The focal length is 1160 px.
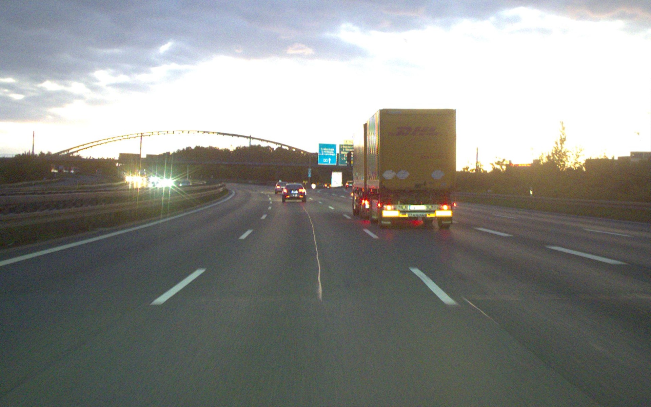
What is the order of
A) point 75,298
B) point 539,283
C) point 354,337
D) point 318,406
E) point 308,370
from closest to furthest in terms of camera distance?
point 318,406 → point 308,370 → point 354,337 → point 75,298 → point 539,283

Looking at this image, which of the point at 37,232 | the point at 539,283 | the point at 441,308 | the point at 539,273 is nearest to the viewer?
the point at 441,308

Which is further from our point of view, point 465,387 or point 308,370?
point 308,370

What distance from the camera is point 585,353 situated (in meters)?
10.2

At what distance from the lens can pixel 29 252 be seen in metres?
25.1

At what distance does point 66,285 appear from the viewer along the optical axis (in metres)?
17.5

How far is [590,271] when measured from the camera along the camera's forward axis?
19.3 m

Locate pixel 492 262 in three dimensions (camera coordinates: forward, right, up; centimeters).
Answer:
(2177, 317, -117)

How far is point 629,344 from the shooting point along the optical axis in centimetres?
1098

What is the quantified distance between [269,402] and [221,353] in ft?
7.93

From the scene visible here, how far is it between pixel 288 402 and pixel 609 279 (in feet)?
34.6

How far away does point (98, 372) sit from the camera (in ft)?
30.9

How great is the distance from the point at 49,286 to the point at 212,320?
520 centimetres

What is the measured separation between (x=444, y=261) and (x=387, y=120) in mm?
17706

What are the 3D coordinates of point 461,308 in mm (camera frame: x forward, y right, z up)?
(14033, 1676, -1307)

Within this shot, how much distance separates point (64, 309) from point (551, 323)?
5827mm

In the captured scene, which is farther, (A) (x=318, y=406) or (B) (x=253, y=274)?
(B) (x=253, y=274)

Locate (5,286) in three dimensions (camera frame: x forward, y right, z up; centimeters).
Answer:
(1737, -475, -129)

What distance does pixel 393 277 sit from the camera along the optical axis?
18.3 metres

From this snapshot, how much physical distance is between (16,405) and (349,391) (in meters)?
2.36

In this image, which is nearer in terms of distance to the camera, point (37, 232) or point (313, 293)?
point (313, 293)

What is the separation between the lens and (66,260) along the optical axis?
75.2 ft

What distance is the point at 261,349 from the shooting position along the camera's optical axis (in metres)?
10.7
